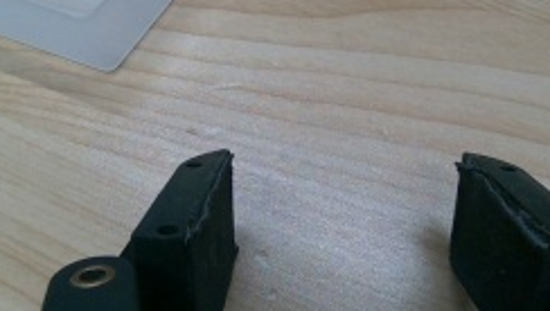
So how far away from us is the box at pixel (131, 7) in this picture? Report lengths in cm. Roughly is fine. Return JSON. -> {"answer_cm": 14}
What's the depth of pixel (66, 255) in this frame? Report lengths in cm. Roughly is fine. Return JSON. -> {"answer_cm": 11}
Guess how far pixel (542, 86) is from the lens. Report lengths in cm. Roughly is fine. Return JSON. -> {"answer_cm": 13}
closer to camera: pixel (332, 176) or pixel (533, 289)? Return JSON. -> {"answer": "pixel (533, 289)"}
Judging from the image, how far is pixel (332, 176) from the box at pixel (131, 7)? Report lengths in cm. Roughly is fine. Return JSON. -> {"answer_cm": 7}
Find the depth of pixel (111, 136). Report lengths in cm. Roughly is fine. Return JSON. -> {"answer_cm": 13}
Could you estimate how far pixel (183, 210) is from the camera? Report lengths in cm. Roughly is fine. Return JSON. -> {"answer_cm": 7}
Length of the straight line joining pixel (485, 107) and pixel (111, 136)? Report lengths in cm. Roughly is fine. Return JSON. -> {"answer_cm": 10}
